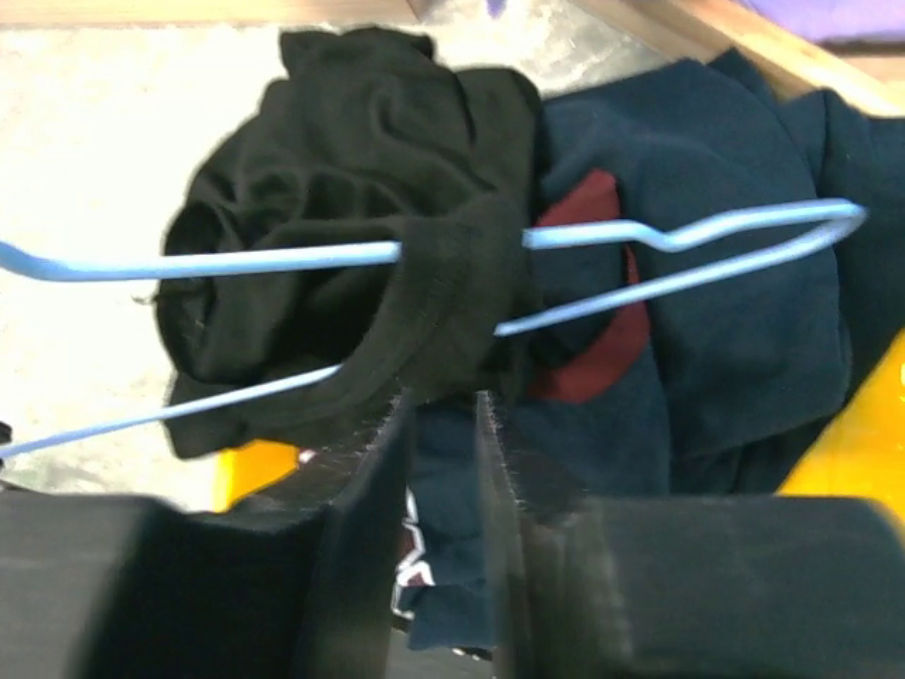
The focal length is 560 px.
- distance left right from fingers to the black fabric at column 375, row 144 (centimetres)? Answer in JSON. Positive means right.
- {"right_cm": -4.3}
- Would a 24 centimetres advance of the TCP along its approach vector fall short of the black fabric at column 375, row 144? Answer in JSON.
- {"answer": false}
